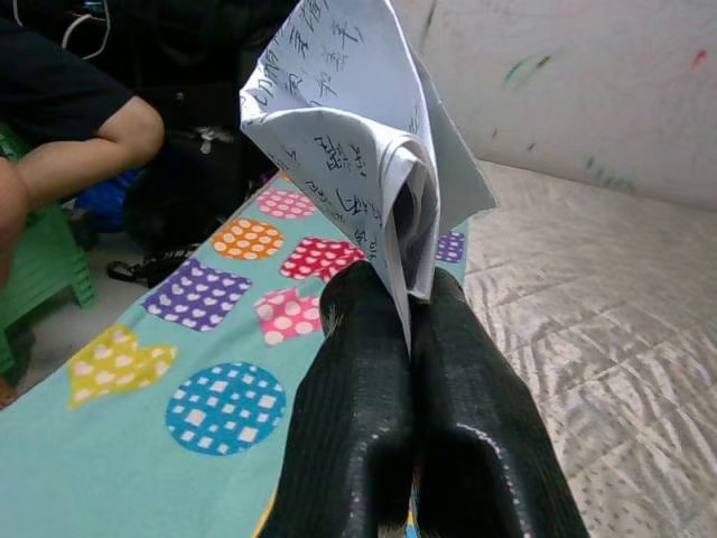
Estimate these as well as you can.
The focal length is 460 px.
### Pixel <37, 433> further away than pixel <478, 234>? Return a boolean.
False

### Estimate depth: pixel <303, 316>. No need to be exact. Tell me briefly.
Depth: 67cm.

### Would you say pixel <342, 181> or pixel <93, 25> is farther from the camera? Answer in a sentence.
Pixel <93, 25> lies farther out.

